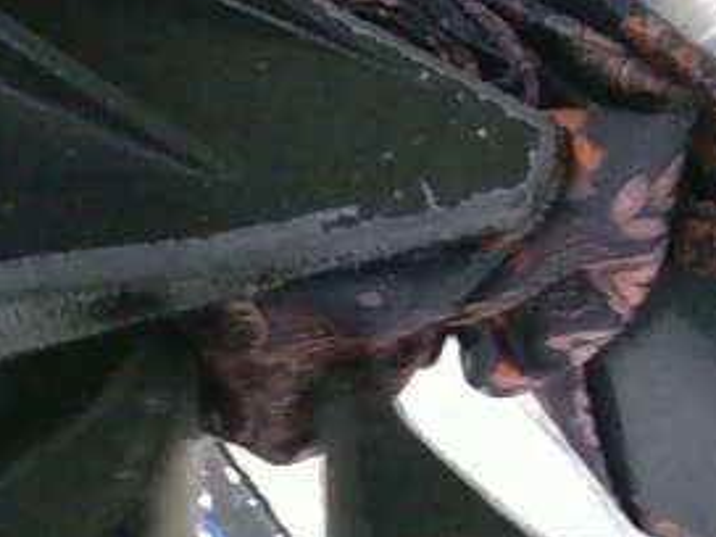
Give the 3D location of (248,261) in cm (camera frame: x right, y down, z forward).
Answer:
(-1.1, -0.1, 10.9)

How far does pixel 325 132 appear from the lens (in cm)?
11.6

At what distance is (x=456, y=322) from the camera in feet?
0.46

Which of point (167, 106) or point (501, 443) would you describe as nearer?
point (167, 106)

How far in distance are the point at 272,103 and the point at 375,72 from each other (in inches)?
0.47

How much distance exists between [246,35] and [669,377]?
69 mm

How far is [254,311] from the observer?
0.395 ft

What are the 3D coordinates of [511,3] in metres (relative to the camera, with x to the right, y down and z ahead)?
(0.018, -0.031, 0.132)

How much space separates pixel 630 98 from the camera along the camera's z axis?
0.13 metres

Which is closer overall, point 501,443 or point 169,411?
point 169,411

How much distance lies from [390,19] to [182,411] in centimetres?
5.4

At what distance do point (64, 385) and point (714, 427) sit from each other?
3.25 inches

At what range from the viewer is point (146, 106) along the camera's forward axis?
0.11m

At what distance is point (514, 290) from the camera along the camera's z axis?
4.96 inches

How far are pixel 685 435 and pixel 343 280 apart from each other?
56mm

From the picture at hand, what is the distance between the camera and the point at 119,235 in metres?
0.11

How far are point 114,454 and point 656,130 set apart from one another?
2.53 inches

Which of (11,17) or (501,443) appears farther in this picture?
(501,443)

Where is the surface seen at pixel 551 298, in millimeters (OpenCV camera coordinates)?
(23, 3, 136)

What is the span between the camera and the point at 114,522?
8.1 cm

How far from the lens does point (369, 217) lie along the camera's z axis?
11.2cm
